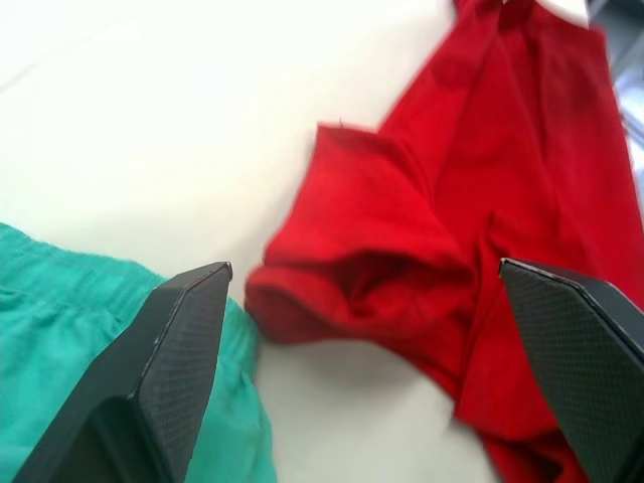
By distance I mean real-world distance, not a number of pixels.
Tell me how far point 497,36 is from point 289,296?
11.16 inches

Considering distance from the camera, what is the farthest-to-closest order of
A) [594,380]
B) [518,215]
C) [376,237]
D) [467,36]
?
[467,36] > [518,215] > [376,237] > [594,380]

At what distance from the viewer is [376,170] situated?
0.623 feet

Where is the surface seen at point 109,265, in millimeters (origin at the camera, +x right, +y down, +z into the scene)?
(-89, 10, 165)

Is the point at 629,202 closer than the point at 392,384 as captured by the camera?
No

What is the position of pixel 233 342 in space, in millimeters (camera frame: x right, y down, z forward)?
(-33, 39, 150)

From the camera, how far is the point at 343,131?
8.82 inches

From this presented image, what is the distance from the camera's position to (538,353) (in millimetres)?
81

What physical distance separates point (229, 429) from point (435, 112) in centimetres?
21.0

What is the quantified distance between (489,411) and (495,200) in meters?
0.108

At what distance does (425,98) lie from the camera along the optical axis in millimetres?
258

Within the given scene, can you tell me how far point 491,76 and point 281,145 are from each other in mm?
156

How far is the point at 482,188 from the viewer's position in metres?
0.220

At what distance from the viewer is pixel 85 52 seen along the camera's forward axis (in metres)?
0.252

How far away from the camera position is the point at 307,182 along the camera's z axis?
20.7cm

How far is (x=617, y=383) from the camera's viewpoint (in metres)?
0.061

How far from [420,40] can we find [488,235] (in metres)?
0.194

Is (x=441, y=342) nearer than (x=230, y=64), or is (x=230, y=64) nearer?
(x=441, y=342)

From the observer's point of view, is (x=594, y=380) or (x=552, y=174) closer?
(x=594, y=380)

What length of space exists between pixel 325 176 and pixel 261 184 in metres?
0.037

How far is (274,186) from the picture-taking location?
21.7 centimetres

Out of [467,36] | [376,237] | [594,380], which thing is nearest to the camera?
[594,380]

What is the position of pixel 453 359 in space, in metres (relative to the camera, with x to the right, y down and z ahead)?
(0.058, 0.053, 0.175)
